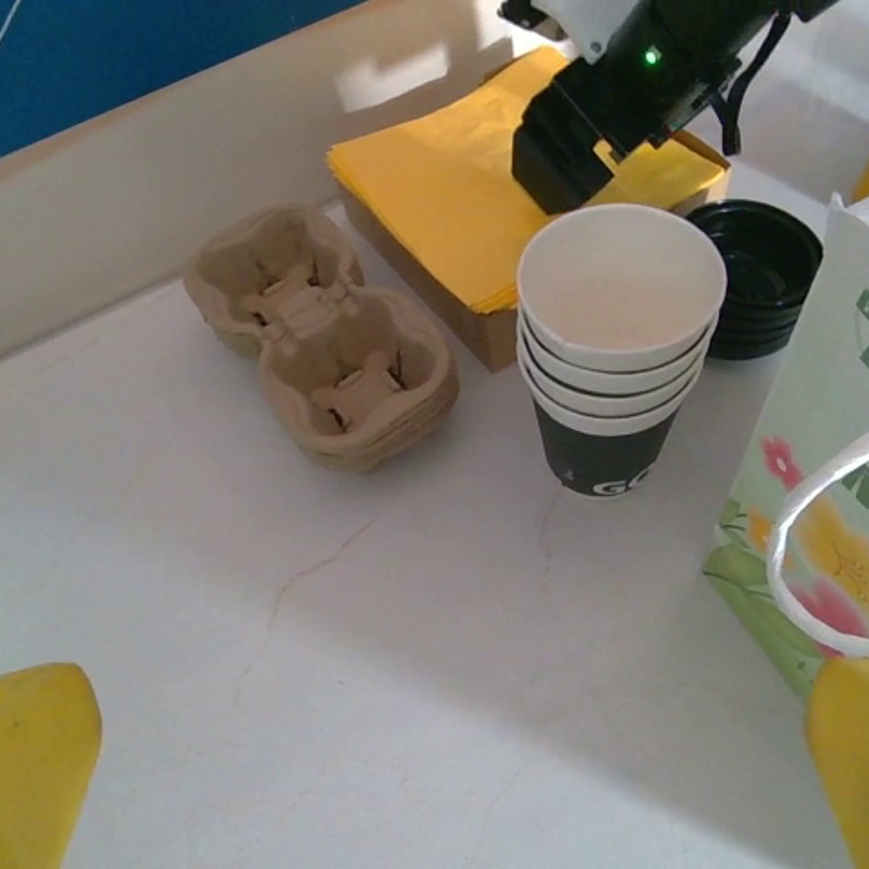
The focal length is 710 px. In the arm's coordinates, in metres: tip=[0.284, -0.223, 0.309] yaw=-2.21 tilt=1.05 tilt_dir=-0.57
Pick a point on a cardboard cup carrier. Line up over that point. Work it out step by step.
Cardboard cup carrier: pixel (324, 335)
Spot straight below the gripper: (526, 852)
Gap right in the image: about -0.102 m
Gap up in the image: about 0.274 m
Image right, in the arm's axes = (cos(yaw), sin(yaw)) = (cos(-2.21), sin(-2.21)) = (-0.597, -0.803)
Image up, in the arm's axes = (-sin(yaw), cos(yaw)) = (0.803, -0.597)
Move = gap right * image right + gap up * image up = -0.102 * (-0.597, -0.803) + 0.274 * (0.803, -0.597) = (0.281, -0.082) m
Target = tip + move = (0.284, -0.223) + (0.281, -0.082) = (0.565, -0.305) m
Length of the move = sqrt(0.281^2 + (-0.082)^2) = 0.293 m
Lined up before the move (within 0.02 m)? 0.293 >= 0.02, so no
